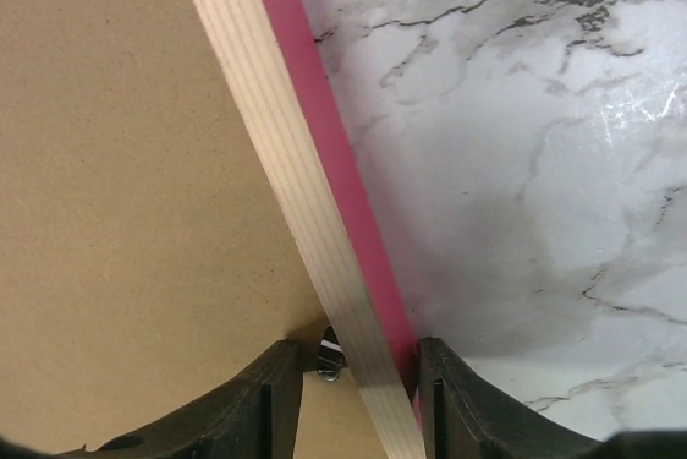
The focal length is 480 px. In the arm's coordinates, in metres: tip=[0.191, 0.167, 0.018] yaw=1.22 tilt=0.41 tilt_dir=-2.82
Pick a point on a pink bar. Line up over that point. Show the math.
Pink bar: pixel (296, 25)
Spot straight below the gripper: (360, 351)
Error right in the image ≈ -0.011 m
Error up in the image ≈ 0.090 m
Image right, in the arm's axes = (cos(yaw), sin(yaw)) = (cos(1.22), sin(1.22)) = (0.344, 0.939)
Image up, in the arm's axes = (-sin(yaw), cos(yaw)) = (-0.939, 0.344)
Move = error right × image right + error up × image up = -0.011 × (0.344, 0.939) + 0.090 × (-0.939, 0.344) = (-0.088, 0.021) m
New position = tip + move = (0.191, 0.167) + (-0.088, 0.021) = (0.103, 0.188) m
Length of the move = √((-0.088)² + 0.021²) = 0.090 m
Lined up already (within 0.02 m)? 0.090 ≥ 0.02, so no
